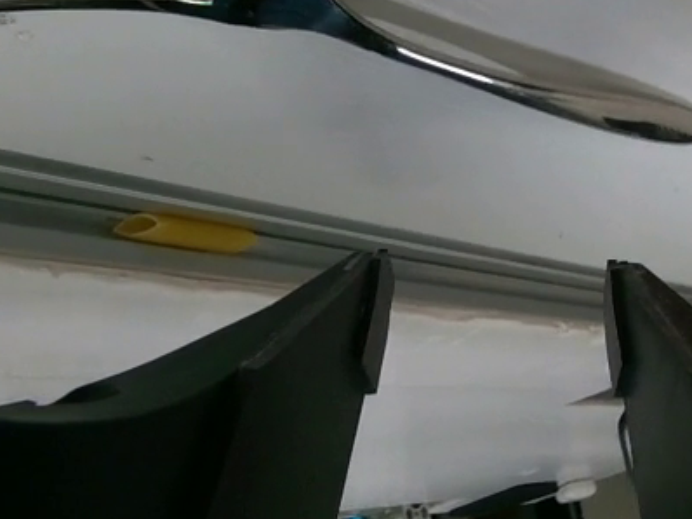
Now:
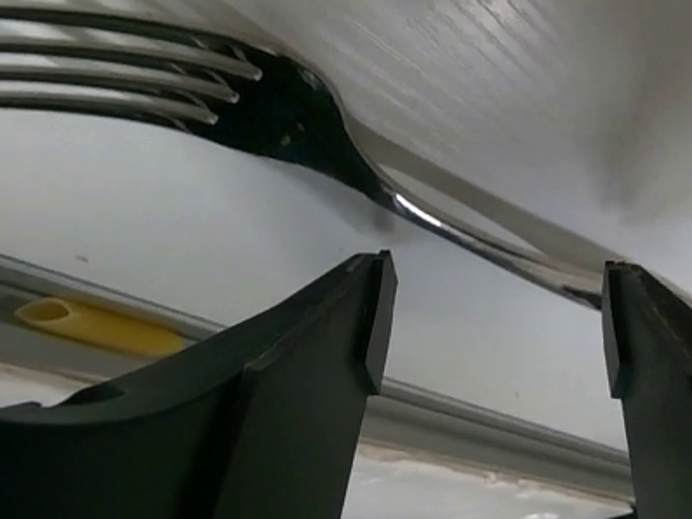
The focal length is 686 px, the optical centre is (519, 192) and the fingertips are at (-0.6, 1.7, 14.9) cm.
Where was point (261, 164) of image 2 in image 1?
[265, 35]
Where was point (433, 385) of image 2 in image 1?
[483, 240]
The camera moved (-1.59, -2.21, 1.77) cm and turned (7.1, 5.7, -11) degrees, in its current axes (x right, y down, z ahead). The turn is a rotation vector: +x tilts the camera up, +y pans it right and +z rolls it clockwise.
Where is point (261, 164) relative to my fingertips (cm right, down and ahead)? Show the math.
In image 1: (265, 35)
Lens distortion: small
Without the rotation = (265, 35) rotated by (-7.1, -5.7, 11) degrees = (220, 65)
Disparity in y = 65 - 164 = -99 px
Pixels from centre = 65 - 192 = -127 px
Depth = (focal length * move down - pixels from centre * move ahead) / disparity = (686 * (-2.21) - (-127) * 1.77) / (-99) = (-1516.06 - (-224.79)) / (-99) = -1291.27 / (-99) = 13.0 cm
Right of the camera = (x - centre x) * depth / focal length = (261 - 519) * 13.0 / 686 = -4.9 cm
Down from the camera = (y - centre y) * depth / focal length = (164 - 192) * 13.0 / 686 = -0.5 cm
From the fingertips = (right, down, depth) - fingertips = (-4.9, -0.5, 13.0) - (-0.6, 1.7, 14.9) = (-4.3, -2.2, -1.9) cm
Is that point where the fingertips would close? no
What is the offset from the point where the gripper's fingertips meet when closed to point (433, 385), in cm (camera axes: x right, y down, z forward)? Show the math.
In image 1: (483, 240)
Lens distortion: small
Without the rotation = (483, 240) rotated by (-7.1, -5.7, 11) degrees = (396, 312)
Disparity in y = 312 - 385 = -73 px
Pixels from centre = 312 - 192 = 120 px
Depth = (focal length * move down - pixels from centre * move ahead) / disparity = (686 * (-2.21) - 120 * 1.77) / (-73) = (-1516.06 - 212.4) / (-73) = -1728.46 / (-73) = 23.7 cm
Right of the camera = (x - centre x) * depth / focal length = (433 - 519) * 23.7 / 686 = -3.0 cm
Down from the camera = (y - centre y) * depth / focal length = (385 - 192) * 23.7 / 686 = 6.7 cm
From the fingertips = (right, down, depth) - fingertips = (-3.0, 6.7, 23.7) - (-0.6, 1.7, 14.9) = (-2.4, 5.0, 8.8) cm
Is that point where the fingertips would close? no
